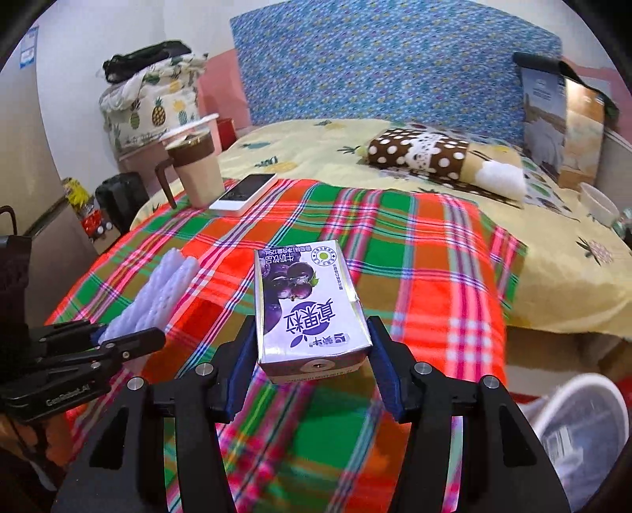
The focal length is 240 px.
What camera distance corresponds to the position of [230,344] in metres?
0.092

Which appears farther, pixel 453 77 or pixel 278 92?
pixel 278 92

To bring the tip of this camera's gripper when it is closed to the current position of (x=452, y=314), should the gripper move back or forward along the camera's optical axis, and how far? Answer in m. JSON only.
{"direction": "forward", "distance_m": 0.066}

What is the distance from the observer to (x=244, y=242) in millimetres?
321

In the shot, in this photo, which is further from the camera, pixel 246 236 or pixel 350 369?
pixel 246 236

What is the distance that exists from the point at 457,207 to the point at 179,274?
0.385m

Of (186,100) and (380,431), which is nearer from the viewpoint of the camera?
(380,431)

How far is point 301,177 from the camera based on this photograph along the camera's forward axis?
0.663 meters

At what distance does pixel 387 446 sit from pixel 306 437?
6.0 centimetres

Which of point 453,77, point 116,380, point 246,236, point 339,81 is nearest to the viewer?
point 116,380

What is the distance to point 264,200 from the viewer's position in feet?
1.311

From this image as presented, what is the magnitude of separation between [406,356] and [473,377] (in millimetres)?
130

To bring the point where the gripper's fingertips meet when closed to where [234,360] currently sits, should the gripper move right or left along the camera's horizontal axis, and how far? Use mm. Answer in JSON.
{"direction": "left", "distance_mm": 29}

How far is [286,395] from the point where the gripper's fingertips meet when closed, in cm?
8.3

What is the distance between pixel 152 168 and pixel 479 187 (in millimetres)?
1322

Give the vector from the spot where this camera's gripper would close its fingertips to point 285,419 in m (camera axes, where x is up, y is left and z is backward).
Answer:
(-0.083, 0.019, -0.028)

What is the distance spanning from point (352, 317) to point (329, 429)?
0.105 meters

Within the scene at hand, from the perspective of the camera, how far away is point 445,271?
233mm

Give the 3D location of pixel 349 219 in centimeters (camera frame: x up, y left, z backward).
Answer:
(5.7, -5.4, -32.2)

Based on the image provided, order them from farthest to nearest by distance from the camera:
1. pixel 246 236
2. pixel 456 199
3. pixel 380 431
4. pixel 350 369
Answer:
1. pixel 456 199
2. pixel 246 236
3. pixel 380 431
4. pixel 350 369

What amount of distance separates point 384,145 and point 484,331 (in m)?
0.615

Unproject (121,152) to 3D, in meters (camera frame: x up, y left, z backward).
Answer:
(0.544, 0.926, -0.842)

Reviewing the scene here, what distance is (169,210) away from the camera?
1.441 ft

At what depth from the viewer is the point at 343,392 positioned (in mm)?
167

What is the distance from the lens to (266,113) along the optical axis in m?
1.294

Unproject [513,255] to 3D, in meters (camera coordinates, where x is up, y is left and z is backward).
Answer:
(0.012, -0.386, -0.339)

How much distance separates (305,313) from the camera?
11.2 centimetres
